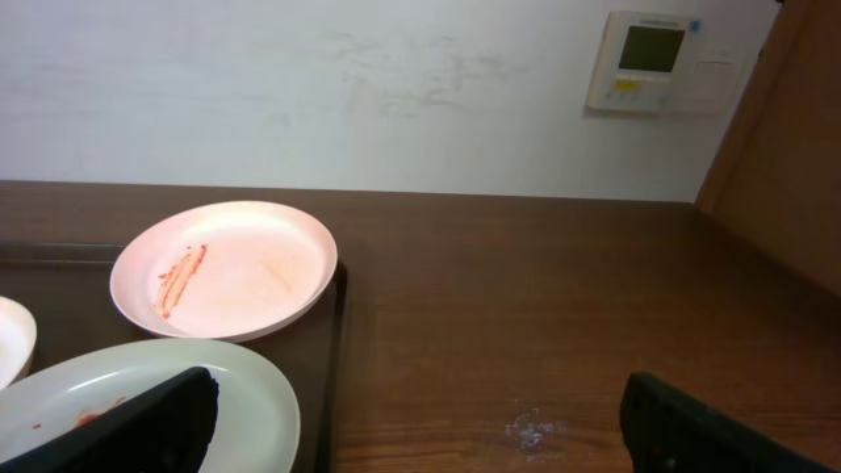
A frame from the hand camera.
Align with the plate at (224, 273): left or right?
Left.
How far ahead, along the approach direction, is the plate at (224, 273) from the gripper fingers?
About 27.1 cm along the axis.
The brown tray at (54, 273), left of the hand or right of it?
The answer is left.
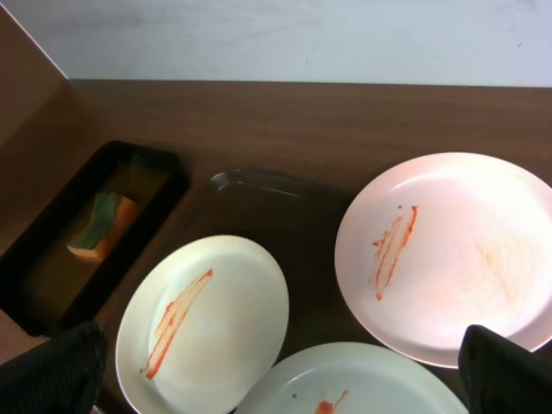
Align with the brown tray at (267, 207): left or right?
Left.
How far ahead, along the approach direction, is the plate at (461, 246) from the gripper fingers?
About 20.7 cm along the axis.
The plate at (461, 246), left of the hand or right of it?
The answer is right.
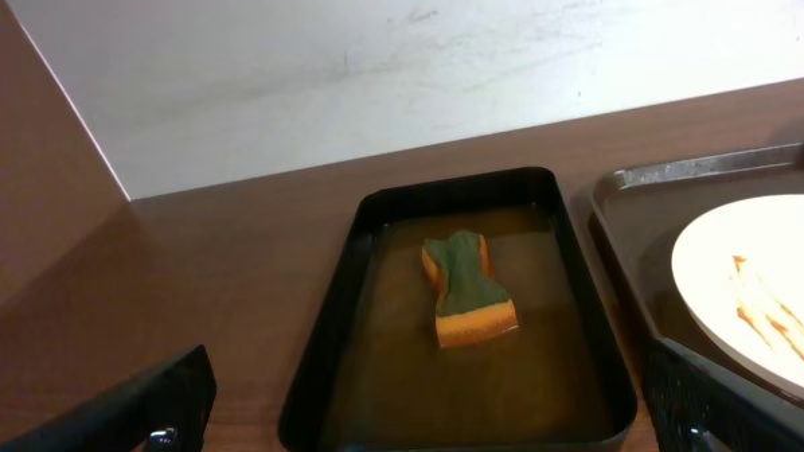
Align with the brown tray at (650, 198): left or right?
Right.
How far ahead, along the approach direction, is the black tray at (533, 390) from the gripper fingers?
About 11.9 cm along the axis.
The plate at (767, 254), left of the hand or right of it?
The answer is right.
